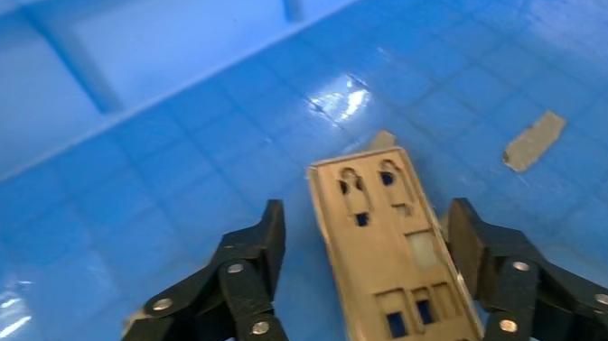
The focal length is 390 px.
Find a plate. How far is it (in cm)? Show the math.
Pixel: (398, 275)
Edges: (337, 287), (452, 259)
Apparent span = √((452 − 337)² + (287 − 259)²) = 118 px
Real span ≈ 4.5 cm
Depth = focal length × real span / apparent span = 390 × 4.5 / 118 = 14.9 cm
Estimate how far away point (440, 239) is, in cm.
15.4
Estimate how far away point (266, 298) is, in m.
0.101
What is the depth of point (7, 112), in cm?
17.0
